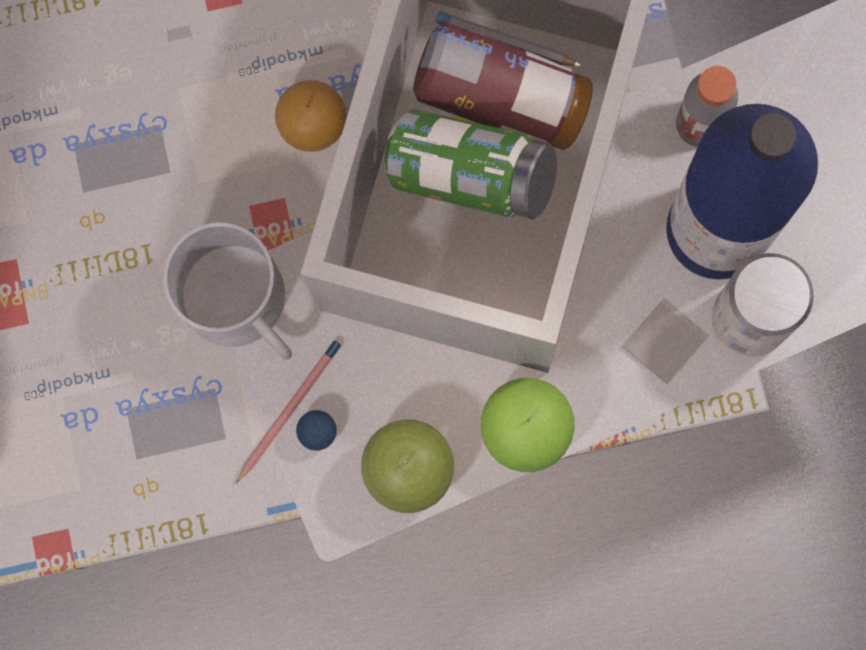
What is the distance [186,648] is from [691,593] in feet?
1.99

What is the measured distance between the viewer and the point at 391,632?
2198 mm

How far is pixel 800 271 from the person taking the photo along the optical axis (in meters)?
1.43

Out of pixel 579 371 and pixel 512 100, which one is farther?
pixel 579 371

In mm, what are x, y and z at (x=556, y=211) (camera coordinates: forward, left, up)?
(1566, -105, 97)

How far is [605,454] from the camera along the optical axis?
222.3cm

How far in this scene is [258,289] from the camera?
156.2 centimetres

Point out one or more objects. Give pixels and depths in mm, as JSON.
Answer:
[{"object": "mug", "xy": [226, 286], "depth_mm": 1564}, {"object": "ball", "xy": [316, 430], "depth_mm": 1512}]

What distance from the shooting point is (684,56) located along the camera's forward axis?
2.30 m

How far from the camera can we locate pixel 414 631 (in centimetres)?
219.7

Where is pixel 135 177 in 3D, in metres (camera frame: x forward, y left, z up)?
(1.585, 0.256, 0.127)

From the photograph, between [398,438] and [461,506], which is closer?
[398,438]

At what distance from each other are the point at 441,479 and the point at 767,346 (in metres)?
0.28

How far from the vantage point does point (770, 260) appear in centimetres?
143.3

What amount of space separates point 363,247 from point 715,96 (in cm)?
32.5

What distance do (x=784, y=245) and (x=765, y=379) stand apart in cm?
69.4

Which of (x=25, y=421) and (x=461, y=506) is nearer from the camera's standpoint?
(x=25, y=421)

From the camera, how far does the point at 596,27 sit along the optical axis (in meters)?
1.54
